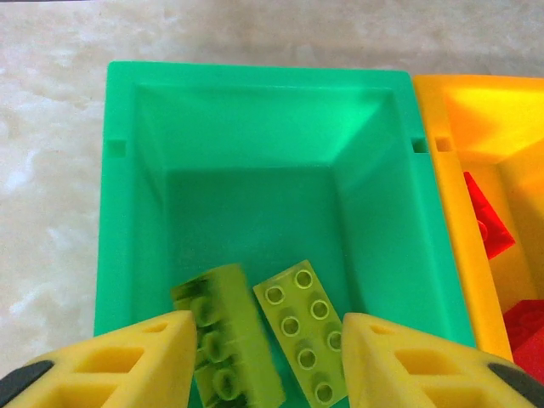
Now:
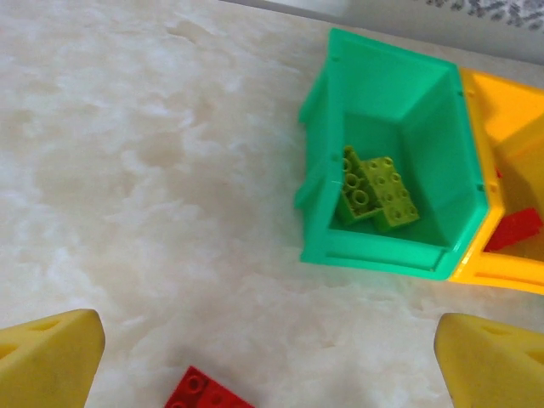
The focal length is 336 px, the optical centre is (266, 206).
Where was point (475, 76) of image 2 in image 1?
[450, 89]
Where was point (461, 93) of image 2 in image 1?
[421, 145]
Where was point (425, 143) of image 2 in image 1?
[369, 228]
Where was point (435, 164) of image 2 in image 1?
[388, 286]
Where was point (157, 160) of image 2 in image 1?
out of view
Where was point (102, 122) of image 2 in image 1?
out of view
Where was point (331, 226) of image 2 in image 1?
out of view
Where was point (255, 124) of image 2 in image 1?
[65, 242]
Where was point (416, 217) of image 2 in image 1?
hidden
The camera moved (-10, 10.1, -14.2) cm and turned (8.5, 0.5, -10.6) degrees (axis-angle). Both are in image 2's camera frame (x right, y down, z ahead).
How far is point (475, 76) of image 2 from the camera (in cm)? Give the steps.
In image 1: (450, 89)
Lens distortion: small
Without the rotation = (450, 89) rotated by (-8.5, -0.5, 10.6) degrees = (454, 176)
Parallax in y = 176 - 76 = 100 px
Pixels from centre = 176 - 206 = -30 px
Depth = (focal length × move down - pixels from centre × move ahead) / parallax = (336 × 10.1 - (-30) × (-14.2)) / 100 = (3393.6 - 426) / 100 = 2967.6 / 100 = 29.7 cm
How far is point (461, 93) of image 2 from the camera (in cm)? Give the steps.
In image 1: (421, 145)
Lens distortion: small
Without the rotation = (421, 145) rotated by (-8.5, -0.5, 10.6) degrees = (420, 224)
Parallax in y = 224 - 93 = 131 px
Pixels from centre = 224 - 206 = 18 px
Depth = (focal length × move down - pixels from centre × move ahead) / parallax = (336 × 10.1 - 18 × (-14.2)) / 131 = (3393.6 - (-255.6)) / 131 = 3649.2 / 131 = 27.9 cm
